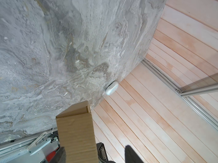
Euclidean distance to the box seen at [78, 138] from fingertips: 6.0 centimeters.
